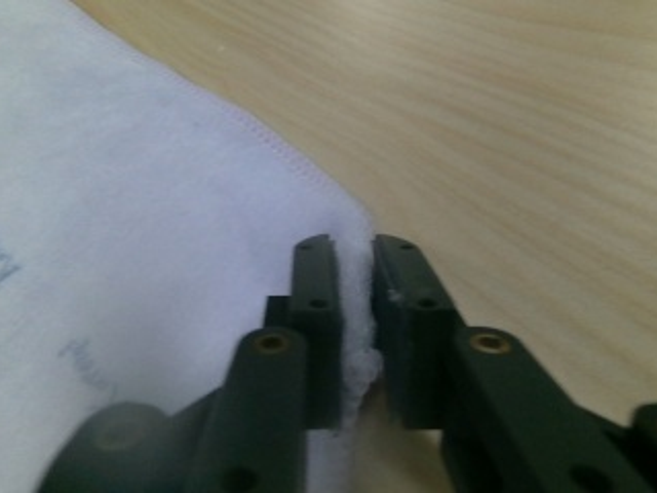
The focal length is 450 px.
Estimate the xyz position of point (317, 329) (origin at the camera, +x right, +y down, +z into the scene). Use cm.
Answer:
(-0.2, 1.4, 7.5)

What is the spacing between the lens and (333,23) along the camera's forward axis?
165 millimetres

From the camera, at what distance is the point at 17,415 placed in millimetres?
98

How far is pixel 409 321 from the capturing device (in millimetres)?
72

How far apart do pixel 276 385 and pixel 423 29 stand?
5.58 inches

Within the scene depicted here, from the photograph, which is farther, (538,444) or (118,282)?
(118,282)

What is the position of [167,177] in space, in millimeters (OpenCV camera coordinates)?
(-48, -21, 132)

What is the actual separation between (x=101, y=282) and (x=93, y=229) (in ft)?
0.068

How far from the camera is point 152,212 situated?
0.413 feet

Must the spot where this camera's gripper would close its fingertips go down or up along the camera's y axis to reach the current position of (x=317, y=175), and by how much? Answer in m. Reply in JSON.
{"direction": "up", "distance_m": 0.027}

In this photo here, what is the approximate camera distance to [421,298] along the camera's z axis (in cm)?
7.5

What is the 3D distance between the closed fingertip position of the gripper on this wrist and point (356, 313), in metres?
0.021

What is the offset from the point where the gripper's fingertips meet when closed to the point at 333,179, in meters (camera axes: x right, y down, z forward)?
(-0.003, -0.027, 0.024)

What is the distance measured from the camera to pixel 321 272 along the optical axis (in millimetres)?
86

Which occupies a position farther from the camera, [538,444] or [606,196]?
[606,196]

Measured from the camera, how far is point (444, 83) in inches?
5.70

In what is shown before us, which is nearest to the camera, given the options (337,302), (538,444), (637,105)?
(538,444)

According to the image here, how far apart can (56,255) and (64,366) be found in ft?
0.119

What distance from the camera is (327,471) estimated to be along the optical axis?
89 mm

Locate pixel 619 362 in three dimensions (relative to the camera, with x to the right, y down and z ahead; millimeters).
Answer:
(67, 27, 105)

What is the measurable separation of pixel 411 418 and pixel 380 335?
0.016m

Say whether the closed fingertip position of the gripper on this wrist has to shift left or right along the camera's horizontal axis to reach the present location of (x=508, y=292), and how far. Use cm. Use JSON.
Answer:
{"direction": "right", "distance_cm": 4.1}

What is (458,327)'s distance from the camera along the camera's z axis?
0.074 metres

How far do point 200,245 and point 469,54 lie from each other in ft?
0.353

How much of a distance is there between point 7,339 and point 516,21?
0.601 ft

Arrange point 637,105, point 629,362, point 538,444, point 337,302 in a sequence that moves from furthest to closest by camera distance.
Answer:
point 637,105, point 629,362, point 337,302, point 538,444

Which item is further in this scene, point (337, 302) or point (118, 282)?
point (118, 282)
